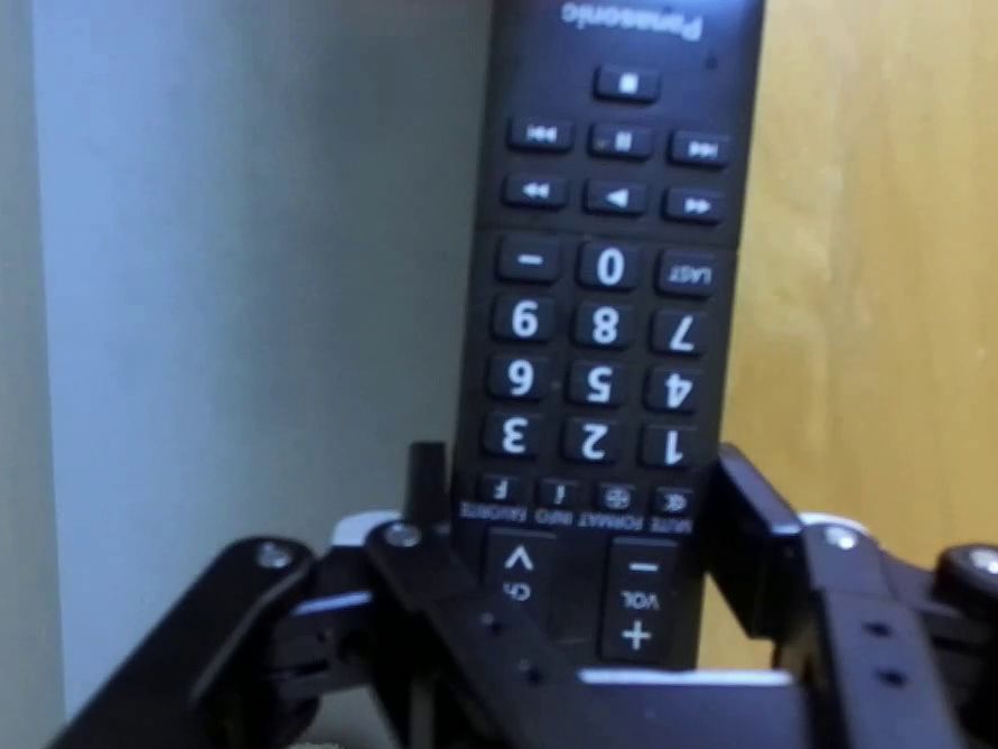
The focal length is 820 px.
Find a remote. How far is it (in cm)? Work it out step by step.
Location: (619, 76)
Opposite edges: (467, 312), (728, 337)
Apparent size = √((728 - 467)² + (337 - 312)²) = 262 px
Actual size ≈ 4.8 cm
Distance = focal length × actual size / apparent size = 820 × 4.8 / 262 = 15.0 cm
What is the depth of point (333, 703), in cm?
43.7
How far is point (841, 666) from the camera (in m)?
0.089
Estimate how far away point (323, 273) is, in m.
0.411
